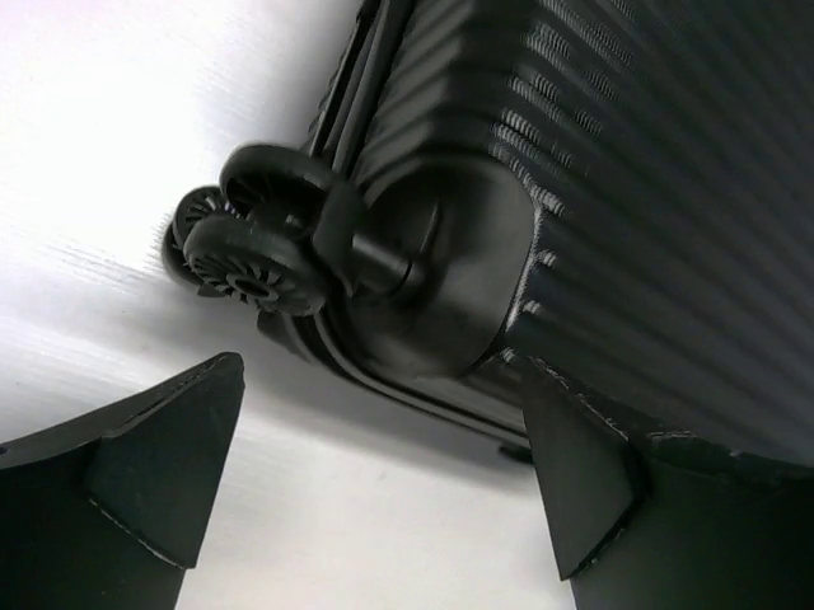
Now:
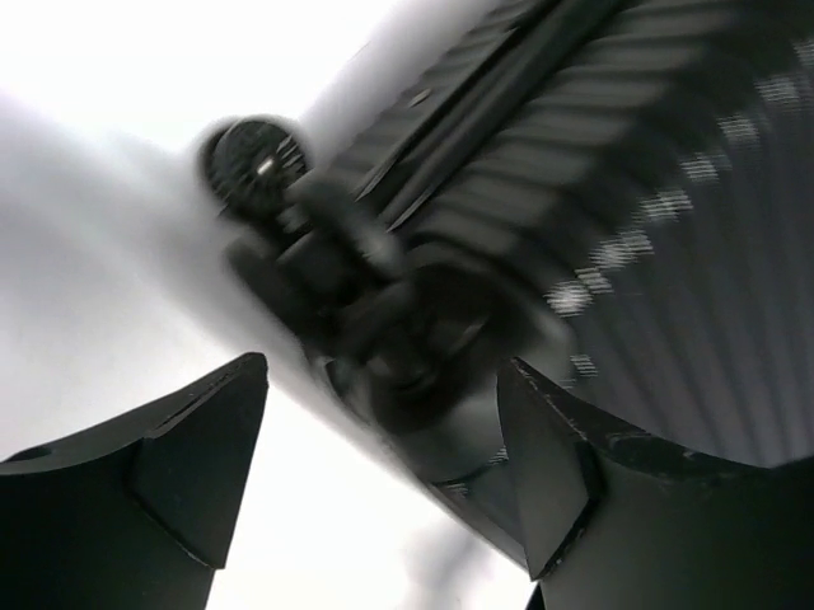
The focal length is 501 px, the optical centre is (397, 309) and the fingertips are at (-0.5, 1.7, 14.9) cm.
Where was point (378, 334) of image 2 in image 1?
[350, 261]
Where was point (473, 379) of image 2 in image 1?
[449, 267]
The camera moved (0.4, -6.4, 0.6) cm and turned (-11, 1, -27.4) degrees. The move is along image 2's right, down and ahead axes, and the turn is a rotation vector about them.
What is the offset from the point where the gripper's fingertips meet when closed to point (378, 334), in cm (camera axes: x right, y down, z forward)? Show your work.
Same point in image 1: (350, 261)
Lens distortion: small
Without the rotation = (350, 261) rotated by (11, -1, 27.4) degrees = (391, 145)
Shift in y = 145 - 334 = -189 px
Pixels from centre = 145 - 309 = -164 px
Depth = (focal length × move down - pixels from centre × move ahead) / shift = (501 × (-6.4) - (-164) × 0.6) / (-189) = (-3206.4 - (-98.4)) / (-189) = -3108 / (-189) = 16.4 cm
Right of the camera = (x - centre x) × depth / focal length = (378 - 397) × 16.4 / 501 = -0.6 cm
Down from the camera = (y - centre y) × depth / focal length = (334 - 309) × 16.4 / 501 = 0.8 cm
Offset = (right, down, depth) - fingertips = (-0.6, 0.8, 16.4) - (-0.5, 1.7, 14.9) = (-0.1, -0.9, 1.5) cm
Between the fingers? no
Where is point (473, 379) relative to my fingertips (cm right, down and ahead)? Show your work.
Same point in image 1: (449, 267)
Lens distortion: small
Without the rotation = (449, 267) rotated by (11, -1, 27.4) degrees = (479, 199)
Shift in y = 199 - 379 = -180 px
Pixels from centre = 199 - 309 = -110 px
Depth = (focal length × move down - pixels from centre × move ahead) / shift = (501 × (-6.4) - (-110) × 0.6) / (-180) = (-3206.4 - (-66)) / (-180) = -3140.4 / (-180) = 17.4 cm
Right of the camera = (x - centre x) × depth / focal length = (473 - 397) × 17.4 / 501 = 2.6 cm
Down from the camera = (y - centre y) × depth / focal length = (379 - 309) × 17.4 / 501 = 2.4 cm
Offset = (right, down, depth) - fingertips = (2.6, 2.4, 17.4) - (-0.5, 1.7, 14.9) = (3.1, 0.7, 2.5) cm
Between the fingers? no
